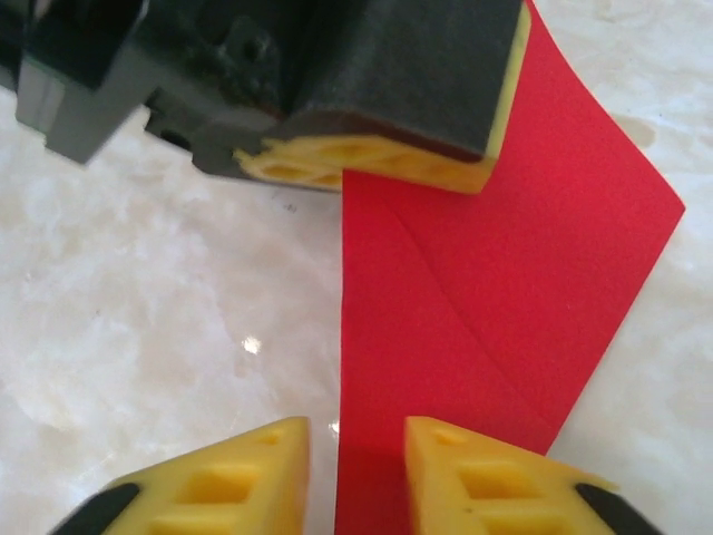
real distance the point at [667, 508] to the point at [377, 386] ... 3 inches.
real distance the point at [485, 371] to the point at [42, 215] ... 7 inches.
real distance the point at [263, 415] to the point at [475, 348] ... 3 inches.
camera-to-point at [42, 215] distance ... 7 inches.
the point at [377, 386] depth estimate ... 5 inches.
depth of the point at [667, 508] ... 4 inches.
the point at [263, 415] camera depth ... 5 inches.
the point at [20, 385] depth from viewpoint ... 6 inches.
